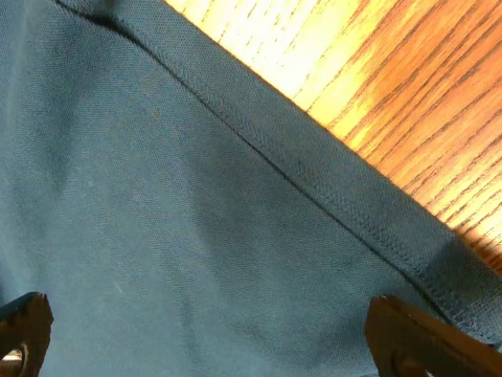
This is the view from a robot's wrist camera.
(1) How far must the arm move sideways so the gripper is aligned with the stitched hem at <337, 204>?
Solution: right: 0.056 metres
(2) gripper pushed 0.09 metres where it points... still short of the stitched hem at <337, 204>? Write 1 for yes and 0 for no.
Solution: 0
